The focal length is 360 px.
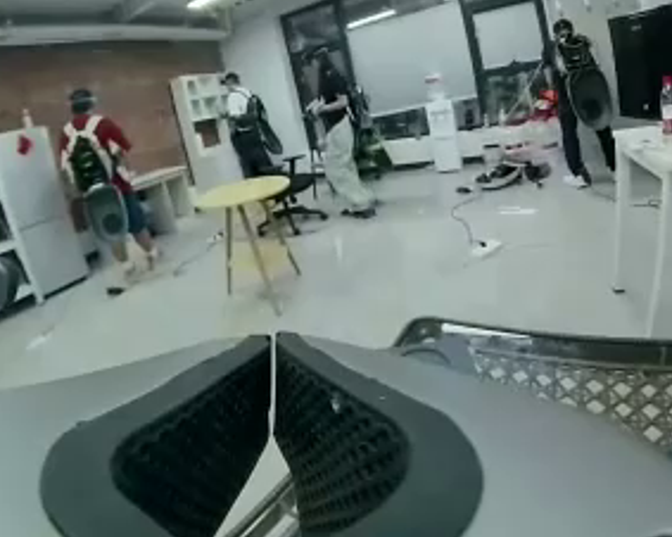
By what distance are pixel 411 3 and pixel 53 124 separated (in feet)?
14.31

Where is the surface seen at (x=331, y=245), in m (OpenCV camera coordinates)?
(-0.034, -0.171, 2.798)

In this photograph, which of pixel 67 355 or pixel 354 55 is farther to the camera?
pixel 354 55

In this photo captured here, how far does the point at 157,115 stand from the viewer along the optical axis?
12.337 ft

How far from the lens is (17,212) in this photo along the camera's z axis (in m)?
2.22

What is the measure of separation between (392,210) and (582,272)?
1.75 m

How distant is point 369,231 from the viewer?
2904 millimetres

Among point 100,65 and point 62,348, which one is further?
point 100,65

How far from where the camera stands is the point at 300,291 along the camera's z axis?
2259 mm

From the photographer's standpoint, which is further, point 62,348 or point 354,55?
point 354,55

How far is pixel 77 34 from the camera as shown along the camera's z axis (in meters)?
2.42

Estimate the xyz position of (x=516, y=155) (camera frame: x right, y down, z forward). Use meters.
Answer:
(1.869, -1.052, 3.406)

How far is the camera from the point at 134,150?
140.86 inches

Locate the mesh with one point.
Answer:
(613, 378)

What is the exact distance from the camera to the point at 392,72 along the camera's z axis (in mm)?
4105

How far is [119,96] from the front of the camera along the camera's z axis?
3.26m

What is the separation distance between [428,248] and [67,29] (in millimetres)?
3845

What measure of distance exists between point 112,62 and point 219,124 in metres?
1.71
